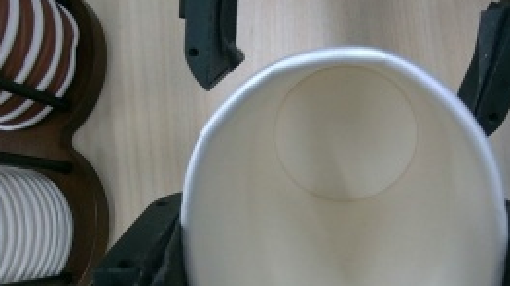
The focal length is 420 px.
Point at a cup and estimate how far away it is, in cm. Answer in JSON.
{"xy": [345, 248], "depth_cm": 11.5}
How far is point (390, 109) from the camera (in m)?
0.118
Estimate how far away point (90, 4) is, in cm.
26.7
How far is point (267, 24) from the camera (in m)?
0.236
